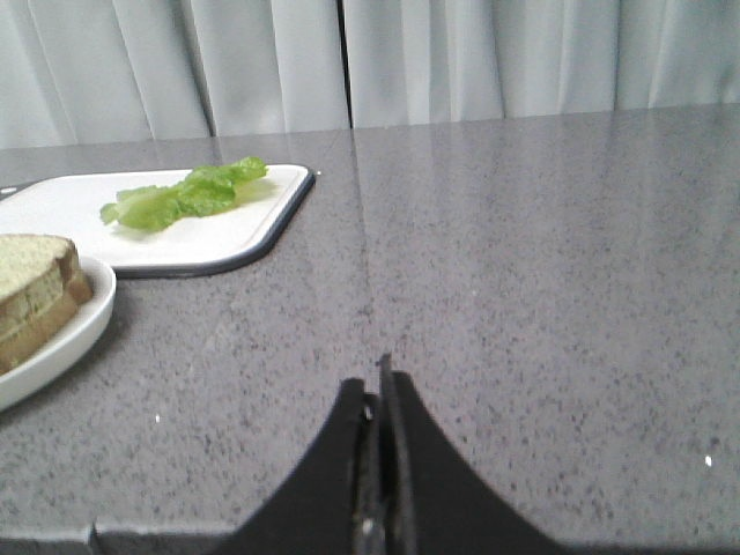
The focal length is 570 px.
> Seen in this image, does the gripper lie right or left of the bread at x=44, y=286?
right
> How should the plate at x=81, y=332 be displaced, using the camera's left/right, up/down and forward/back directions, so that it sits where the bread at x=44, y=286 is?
left 31 mm; up 23 mm; forward 21 mm
